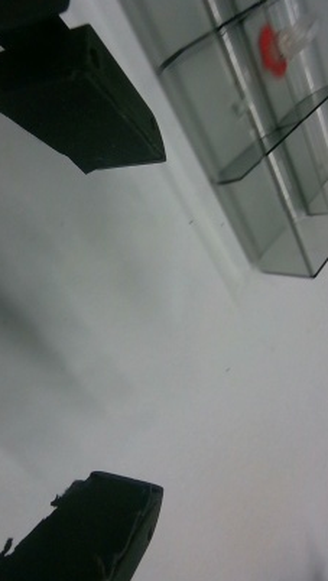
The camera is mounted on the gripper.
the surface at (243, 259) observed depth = 20 centimeters
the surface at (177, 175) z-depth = 16 centimeters
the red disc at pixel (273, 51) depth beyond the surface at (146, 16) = 4 centimeters
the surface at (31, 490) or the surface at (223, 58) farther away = the surface at (223, 58)
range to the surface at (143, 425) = 17 centimeters
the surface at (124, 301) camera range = 15 centimeters
